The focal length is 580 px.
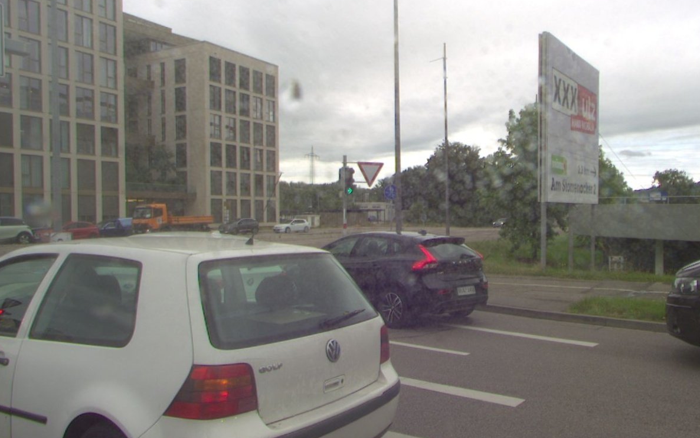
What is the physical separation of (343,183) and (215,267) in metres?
15.1

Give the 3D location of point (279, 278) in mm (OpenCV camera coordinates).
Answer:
(-402, 329, 3399)

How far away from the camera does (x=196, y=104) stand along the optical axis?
76.5 meters

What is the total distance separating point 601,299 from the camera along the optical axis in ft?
31.7

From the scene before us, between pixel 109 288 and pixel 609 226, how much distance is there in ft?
75.3

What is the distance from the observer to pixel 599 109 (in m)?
18.4

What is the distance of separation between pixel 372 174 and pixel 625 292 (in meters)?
8.56

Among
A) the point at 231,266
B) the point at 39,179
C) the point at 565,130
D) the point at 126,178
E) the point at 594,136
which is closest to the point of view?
the point at 231,266

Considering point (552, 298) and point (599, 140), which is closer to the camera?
point (552, 298)

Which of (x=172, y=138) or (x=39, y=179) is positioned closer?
(x=39, y=179)

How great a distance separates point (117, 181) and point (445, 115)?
43455mm

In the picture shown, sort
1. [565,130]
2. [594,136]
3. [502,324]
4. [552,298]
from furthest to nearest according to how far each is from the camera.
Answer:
[594,136]
[565,130]
[552,298]
[502,324]

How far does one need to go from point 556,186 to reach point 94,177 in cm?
5718

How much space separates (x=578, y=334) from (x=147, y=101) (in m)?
81.2

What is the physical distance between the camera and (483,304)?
29.7 ft

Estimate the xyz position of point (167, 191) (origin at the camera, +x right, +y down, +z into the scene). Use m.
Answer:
(-22.06, -3.24, 72.70)

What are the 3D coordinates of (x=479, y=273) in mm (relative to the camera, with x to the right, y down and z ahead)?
(2058, 839, 9019)

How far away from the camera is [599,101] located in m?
18.4

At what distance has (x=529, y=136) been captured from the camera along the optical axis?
98.7 feet

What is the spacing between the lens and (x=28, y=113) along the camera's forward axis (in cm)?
5689

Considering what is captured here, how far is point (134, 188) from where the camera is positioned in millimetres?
69582

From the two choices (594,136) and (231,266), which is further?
(594,136)

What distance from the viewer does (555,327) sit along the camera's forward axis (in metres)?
8.77
